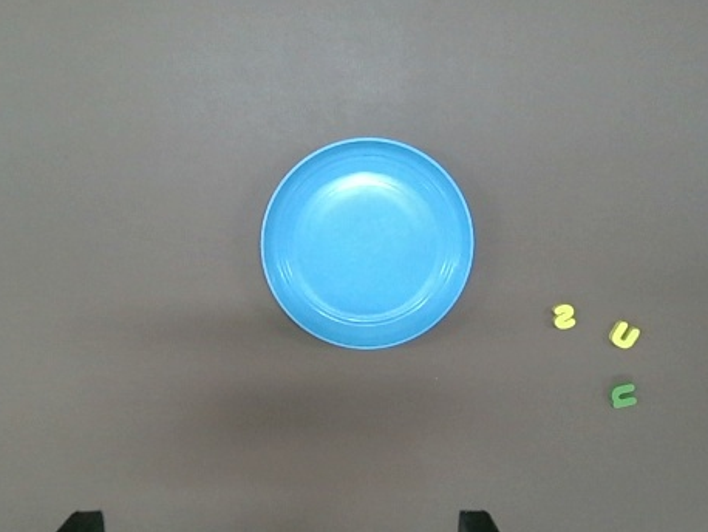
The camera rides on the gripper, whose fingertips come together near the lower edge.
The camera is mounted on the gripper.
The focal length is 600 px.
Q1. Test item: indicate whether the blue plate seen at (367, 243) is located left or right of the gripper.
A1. To center on the blue plate, the arm must translate right.

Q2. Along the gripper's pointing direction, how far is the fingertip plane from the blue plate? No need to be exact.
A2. In the pointing direction, the distance still to close between the jaws and the blue plate is 419 mm.

